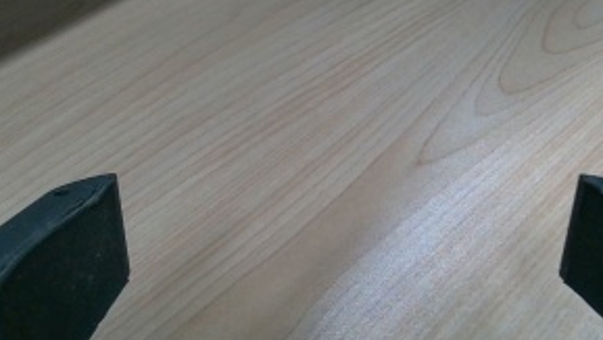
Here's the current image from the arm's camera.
Is it point (232, 65) or point (349, 226) that's closer to the camera?
Answer: point (349, 226)
Which is nearer in depth, point (207, 172) or point (55, 101)?
Answer: point (207, 172)
Of point (451, 293) and point (384, 67), which sits deeper in the scene?
Answer: point (384, 67)
Let me know the depth of point (518, 76).
Answer: 26 cm
Find the distance between point (451, 293) and point (518, 76).
Answer: 14 cm
What distance separates point (349, 226) from point (232, 65)?
Answer: 15 cm
I'd like to know the distance between point (55, 101) and point (207, 172).
Answer: 14 cm
